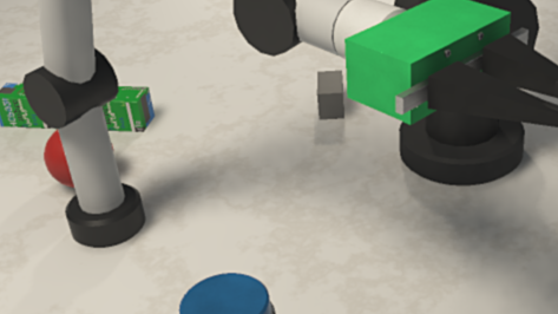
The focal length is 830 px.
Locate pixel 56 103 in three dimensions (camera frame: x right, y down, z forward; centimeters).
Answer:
(-20.3, -4.9, 78.8)

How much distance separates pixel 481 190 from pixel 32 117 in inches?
22.90

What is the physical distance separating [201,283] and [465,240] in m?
0.302

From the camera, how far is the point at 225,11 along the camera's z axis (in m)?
1.390

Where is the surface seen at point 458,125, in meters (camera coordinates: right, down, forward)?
(0.195, -0.034, 0.895)

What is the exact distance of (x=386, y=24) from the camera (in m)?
0.547

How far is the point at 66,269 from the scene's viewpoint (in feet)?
2.810

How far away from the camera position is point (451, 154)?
89.8cm

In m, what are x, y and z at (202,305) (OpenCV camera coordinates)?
(-0.057, 0.111, 0.633)

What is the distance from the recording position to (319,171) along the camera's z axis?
0.959 meters

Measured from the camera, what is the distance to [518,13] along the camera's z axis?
0.818 m

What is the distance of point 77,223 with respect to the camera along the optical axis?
86.7 cm

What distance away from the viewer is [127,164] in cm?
101.4

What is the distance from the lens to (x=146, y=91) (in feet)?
3.541
